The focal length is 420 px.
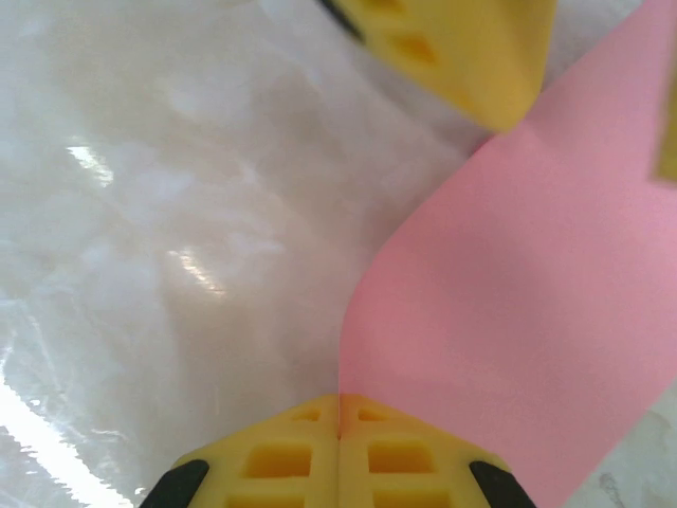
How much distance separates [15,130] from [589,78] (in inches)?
7.22

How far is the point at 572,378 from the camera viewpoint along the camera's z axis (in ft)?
0.42

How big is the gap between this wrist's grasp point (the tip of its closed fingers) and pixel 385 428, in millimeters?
22

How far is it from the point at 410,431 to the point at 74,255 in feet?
0.30

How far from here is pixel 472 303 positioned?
12.5 cm

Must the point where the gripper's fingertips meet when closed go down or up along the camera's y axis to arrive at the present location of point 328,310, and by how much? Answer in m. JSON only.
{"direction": "up", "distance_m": 0.021}

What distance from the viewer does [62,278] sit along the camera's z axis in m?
0.10

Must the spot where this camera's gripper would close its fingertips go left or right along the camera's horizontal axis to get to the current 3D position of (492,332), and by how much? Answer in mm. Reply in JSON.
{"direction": "right", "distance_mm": 45}

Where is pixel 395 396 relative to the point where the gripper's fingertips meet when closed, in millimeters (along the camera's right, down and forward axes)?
(15, 3, 22)

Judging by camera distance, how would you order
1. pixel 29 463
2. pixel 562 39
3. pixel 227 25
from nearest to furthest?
pixel 29 463
pixel 227 25
pixel 562 39

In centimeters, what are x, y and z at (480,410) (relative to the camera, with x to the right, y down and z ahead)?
(4.1, 4.4, 12.0)

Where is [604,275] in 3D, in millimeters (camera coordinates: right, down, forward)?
(87, 6, 135)

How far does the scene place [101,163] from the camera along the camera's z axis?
0.11 m

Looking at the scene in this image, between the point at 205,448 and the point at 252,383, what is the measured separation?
4.2 cm

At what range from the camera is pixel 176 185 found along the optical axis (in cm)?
11.3

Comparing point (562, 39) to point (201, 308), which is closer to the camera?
point (201, 308)

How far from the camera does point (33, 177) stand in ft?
0.34

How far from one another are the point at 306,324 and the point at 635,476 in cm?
11.8

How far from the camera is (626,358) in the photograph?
13.3 cm

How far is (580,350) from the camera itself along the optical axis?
129 mm

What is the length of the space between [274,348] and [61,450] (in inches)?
2.15

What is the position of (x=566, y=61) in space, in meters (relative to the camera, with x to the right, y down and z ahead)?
(0.083, -0.072, 0.151)

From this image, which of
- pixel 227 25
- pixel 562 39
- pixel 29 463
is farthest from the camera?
pixel 562 39

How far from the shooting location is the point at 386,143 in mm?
130

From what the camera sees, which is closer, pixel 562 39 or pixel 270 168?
pixel 270 168

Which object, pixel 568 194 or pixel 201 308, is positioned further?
pixel 568 194

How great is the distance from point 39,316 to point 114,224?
1.11 inches
